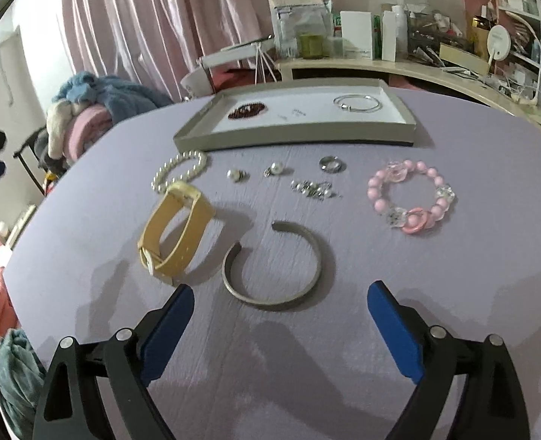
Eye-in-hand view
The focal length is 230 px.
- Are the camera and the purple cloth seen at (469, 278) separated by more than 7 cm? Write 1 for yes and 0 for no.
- 1
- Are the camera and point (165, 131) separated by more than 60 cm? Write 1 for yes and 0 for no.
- 0
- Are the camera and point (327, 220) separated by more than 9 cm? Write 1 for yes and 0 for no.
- 1
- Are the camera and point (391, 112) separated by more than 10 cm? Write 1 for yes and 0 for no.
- 1
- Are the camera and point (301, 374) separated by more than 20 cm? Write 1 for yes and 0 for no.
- 0
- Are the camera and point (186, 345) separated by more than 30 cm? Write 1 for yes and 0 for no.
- 0
